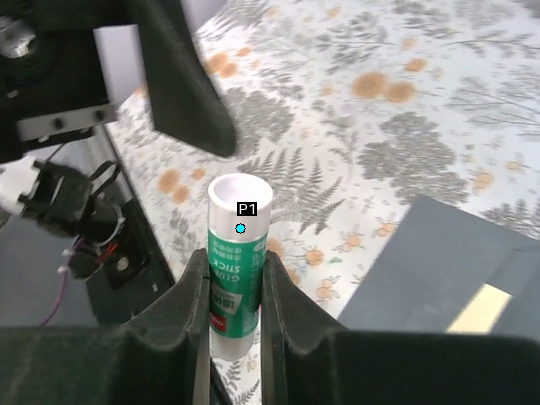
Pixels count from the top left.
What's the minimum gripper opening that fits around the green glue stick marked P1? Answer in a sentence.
The green glue stick marked P1 has a width of 0.7 in.
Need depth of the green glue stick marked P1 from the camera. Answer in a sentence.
The distance between the lens and the green glue stick marked P1 is 4.3 in.
